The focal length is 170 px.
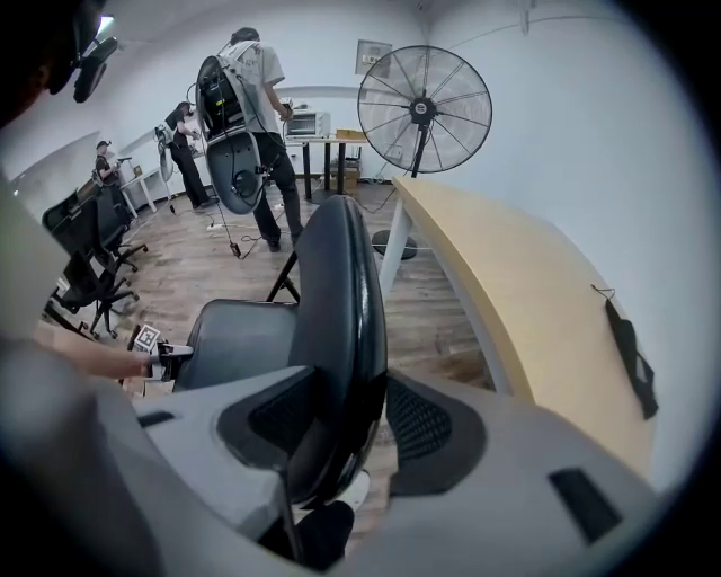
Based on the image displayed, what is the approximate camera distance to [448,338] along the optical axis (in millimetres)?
965

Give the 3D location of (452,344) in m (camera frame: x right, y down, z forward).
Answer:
(0.644, 0.341, 0.940)

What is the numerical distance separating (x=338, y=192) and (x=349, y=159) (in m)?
0.841

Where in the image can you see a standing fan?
(424, 109)

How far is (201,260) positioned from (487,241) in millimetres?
1882

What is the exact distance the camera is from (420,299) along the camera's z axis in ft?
3.775

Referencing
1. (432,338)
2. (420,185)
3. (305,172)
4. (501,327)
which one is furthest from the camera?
(305,172)

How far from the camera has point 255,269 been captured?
47.90 inches

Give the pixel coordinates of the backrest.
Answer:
(338,303)

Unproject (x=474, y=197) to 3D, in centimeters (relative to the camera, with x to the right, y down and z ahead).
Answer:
(41.3, -30.3, 44.4)

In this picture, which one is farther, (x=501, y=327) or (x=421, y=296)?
(x=421, y=296)

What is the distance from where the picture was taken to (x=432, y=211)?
30.6 cm

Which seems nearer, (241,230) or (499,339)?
(499,339)

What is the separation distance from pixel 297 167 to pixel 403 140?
237.4cm

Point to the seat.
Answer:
(243, 326)

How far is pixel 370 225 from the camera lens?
170.2 centimetres

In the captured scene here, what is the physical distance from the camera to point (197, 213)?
181.4 centimetres

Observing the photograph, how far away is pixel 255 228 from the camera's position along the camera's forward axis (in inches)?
62.58

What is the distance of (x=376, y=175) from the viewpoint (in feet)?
8.642

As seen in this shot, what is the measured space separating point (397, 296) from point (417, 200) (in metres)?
0.865
